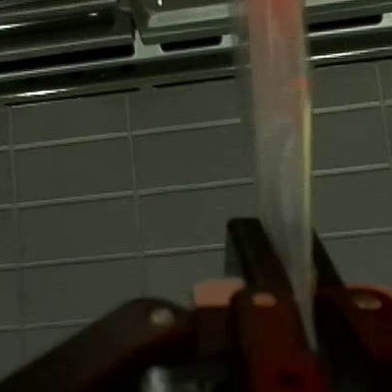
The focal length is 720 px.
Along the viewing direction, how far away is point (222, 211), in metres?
The camera is 0.555 metres from point (222, 211).

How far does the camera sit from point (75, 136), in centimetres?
Looks like 57.3 centimetres.

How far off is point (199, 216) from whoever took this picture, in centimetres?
Approximately 55.6 centimetres.

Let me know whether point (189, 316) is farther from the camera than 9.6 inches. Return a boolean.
false

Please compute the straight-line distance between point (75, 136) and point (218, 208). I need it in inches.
That's roughly 5.1 inches.

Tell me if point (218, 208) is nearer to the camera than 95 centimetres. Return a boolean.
true

